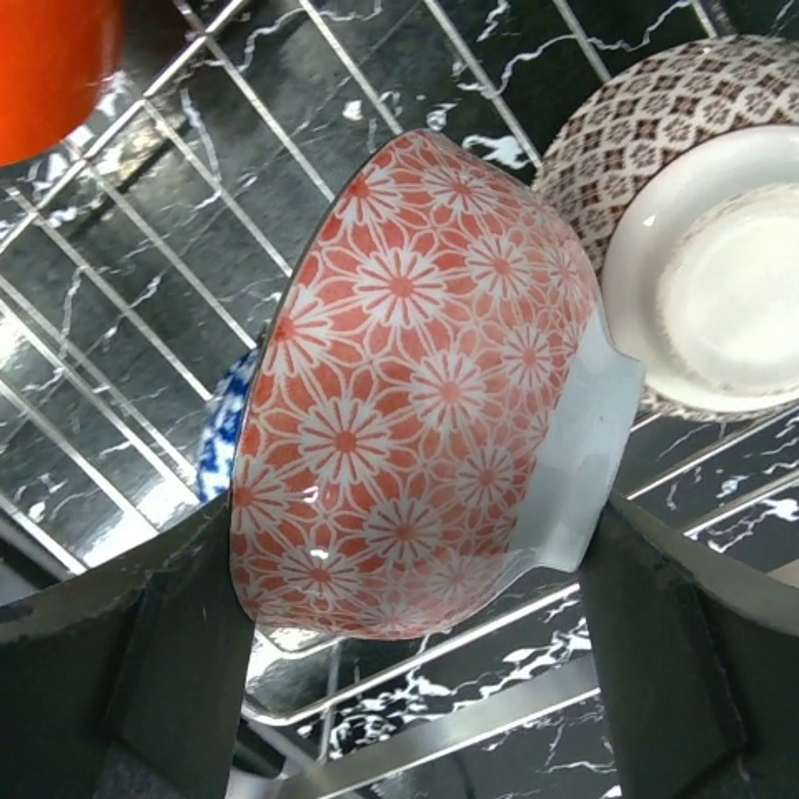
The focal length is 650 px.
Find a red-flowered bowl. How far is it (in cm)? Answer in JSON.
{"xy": [443, 400], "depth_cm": 10.1}
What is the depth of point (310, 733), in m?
0.374
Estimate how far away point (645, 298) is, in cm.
16.3
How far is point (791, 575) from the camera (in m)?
0.171
